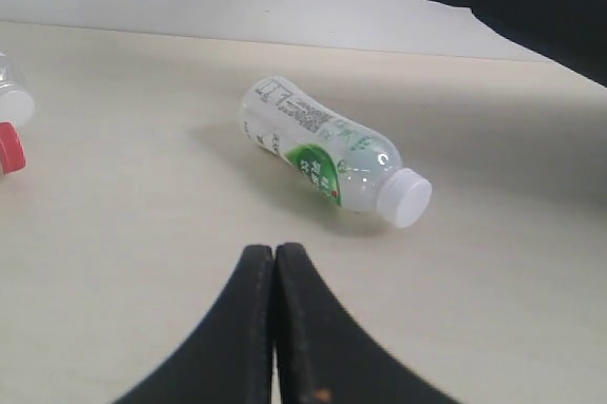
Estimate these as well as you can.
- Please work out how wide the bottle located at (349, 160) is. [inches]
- Around 2.2 inches, I'd say.
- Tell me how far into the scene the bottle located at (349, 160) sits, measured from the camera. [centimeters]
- About 36.4 centimeters.
